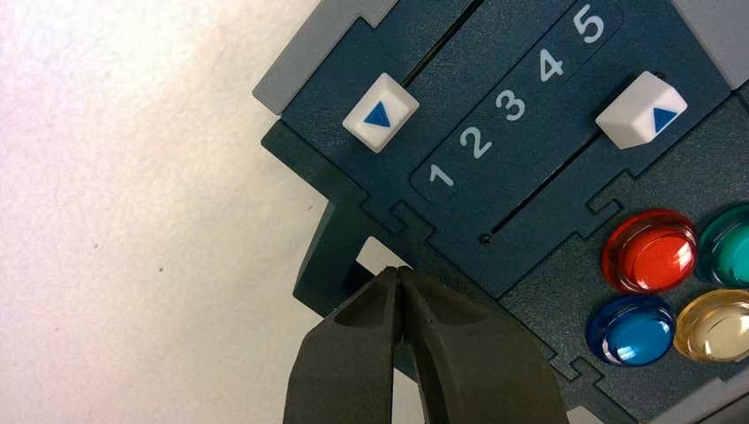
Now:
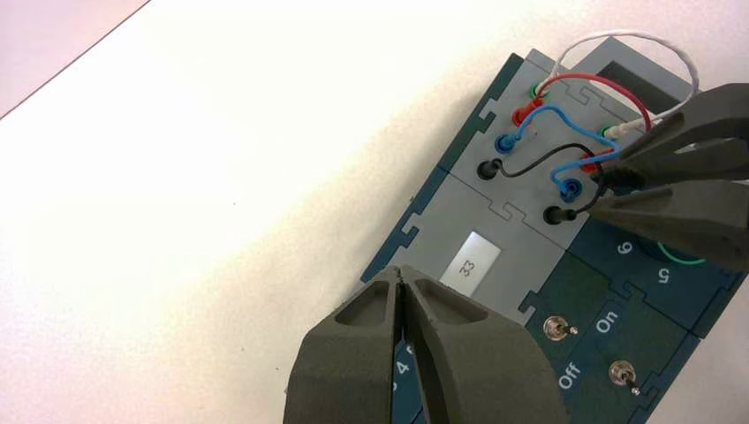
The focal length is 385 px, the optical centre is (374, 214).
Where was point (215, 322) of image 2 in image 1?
[31, 191]
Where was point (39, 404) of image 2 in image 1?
out of view
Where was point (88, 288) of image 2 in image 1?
out of view
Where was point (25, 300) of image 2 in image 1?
out of view
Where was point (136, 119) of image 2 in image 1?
out of view
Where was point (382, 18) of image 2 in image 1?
out of view
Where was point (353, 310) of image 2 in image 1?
on the gripper
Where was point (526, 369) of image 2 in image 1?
on the gripper
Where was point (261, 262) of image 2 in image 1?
[83, 76]
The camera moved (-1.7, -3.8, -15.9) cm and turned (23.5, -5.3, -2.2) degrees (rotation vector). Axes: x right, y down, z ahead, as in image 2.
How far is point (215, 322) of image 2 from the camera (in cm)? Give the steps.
In image 1: (31, 191)
Lens distortion: small
Corrected for the turn = (31, 191) rotated by (-23.5, 5.3, 2.2) degrees = (73, 338)
Disparity in x = 73 - 215 = -142 px
Pixels from centre = 73 - 374 = -301 px
Depth = (focal length * move right - pixels from centre * move ahead) / disparity = (385 * (-1.7) - (-301) * (-15.9)) / (-142) = (-654.5 - 4785.9) / (-142) = -5440.4 / (-142) = 38.3 cm
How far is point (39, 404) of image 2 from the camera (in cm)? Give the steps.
In image 1: out of view, so can't triangulate
Depth by eye: about 38.5 cm
